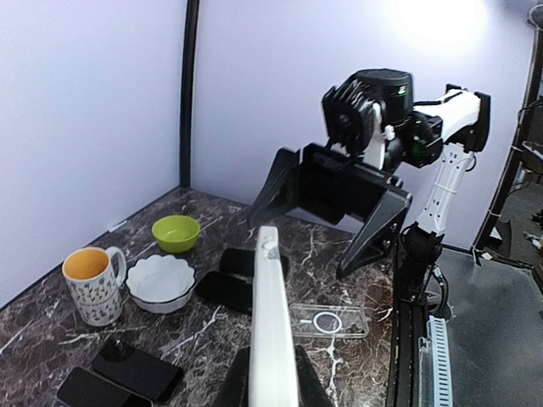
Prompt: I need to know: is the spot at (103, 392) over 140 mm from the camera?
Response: Yep.

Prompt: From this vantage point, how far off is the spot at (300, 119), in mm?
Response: 814 mm.

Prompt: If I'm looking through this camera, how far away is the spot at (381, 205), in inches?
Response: Somewhere near 8.4 in.

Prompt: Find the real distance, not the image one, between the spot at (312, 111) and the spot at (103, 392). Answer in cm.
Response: Roughly 80.6 cm.

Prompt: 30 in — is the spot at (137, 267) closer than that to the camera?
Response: Yep.

